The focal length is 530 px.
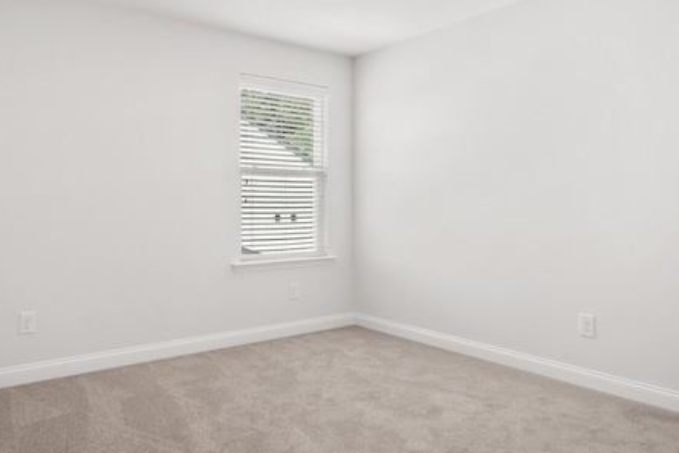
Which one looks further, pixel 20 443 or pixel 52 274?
pixel 52 274

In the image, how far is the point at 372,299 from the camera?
4.74 meters

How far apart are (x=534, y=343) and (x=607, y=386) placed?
1.61 feet

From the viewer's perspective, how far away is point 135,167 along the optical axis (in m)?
3.53

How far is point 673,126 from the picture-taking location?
2.97 metres

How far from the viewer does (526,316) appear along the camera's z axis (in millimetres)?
3660

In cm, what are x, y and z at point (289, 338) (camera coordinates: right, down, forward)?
(-41, 91, 429)

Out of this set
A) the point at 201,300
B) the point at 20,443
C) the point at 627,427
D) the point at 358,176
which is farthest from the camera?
the point at 358,176

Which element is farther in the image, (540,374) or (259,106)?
(259,106)

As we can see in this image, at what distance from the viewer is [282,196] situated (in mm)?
4415

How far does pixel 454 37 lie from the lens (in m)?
4.02

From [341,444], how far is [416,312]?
6.77ft

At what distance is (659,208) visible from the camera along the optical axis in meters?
3.03

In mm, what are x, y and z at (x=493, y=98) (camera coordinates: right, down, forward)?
(1064, -896, 3805)

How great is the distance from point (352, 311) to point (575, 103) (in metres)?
2.55

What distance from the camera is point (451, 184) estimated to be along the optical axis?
410cm

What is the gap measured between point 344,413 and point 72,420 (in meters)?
1.38

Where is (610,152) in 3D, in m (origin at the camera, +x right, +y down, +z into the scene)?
(1.56, -0.43, 3.21)

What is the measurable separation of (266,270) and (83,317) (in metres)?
1.44

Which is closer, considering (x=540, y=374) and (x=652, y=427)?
(x=652, y=427)

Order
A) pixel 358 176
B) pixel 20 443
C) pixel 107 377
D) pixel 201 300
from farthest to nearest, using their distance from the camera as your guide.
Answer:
pixel 358 176 → pixel 201 300 → pixel 107 377 → pixel 20 443

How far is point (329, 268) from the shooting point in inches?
186

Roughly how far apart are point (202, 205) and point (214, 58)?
3.65 ft
